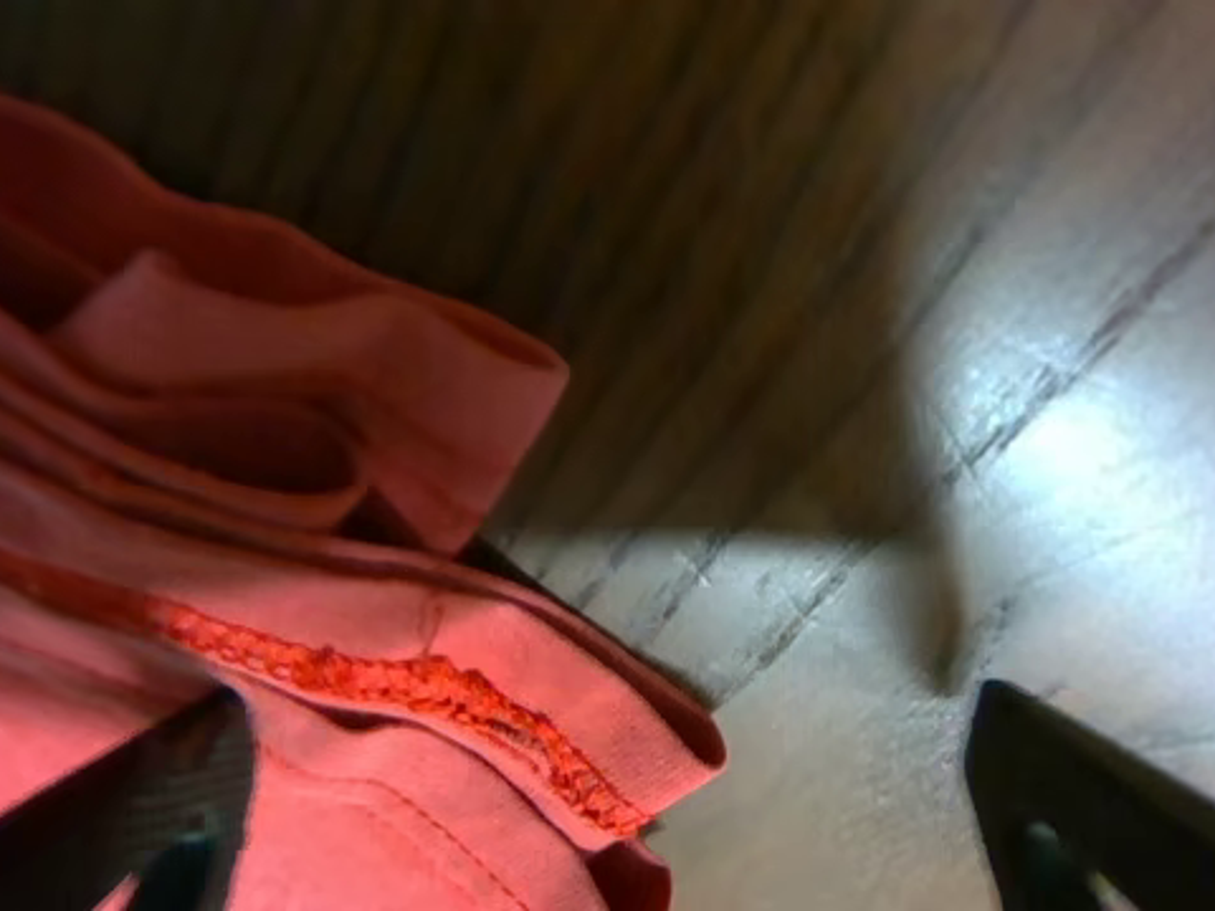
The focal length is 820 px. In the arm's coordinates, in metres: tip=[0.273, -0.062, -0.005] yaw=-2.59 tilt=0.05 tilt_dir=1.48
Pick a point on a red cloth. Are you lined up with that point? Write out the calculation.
Red cloth: pixel (130, 396)
Going straight down, the gripper lands at: (602, 730)
Gap right in the picture: about -0.038 m
Gap up in the picture: about 0.047 m
Picture right, in the arm's axes = (cos(yaw), sin(yaw)) = (cos(-2.59), sin(-2.59)) = (-0.852, -0.524)
Picture up, in the arm's axes = (-sin(yaw), cos(yaw)) = (0.524, -0.852)
Move = gap right * picture right + gap up * picture up = -0.038 * (-0.852, -0.524) + 0.047 * (0.524, -0.852) = (0.057, -0.020) m
Goal = tip + move = (0.273, -0.062) + (0.057, -0.020) = (0.330, -0.082) m
Distance to move = sqrt(0.057^2 + (-0.020)^2) = 0.060 m
Lined up (within 0.02 m)? 0.060 >= 0.02, so no
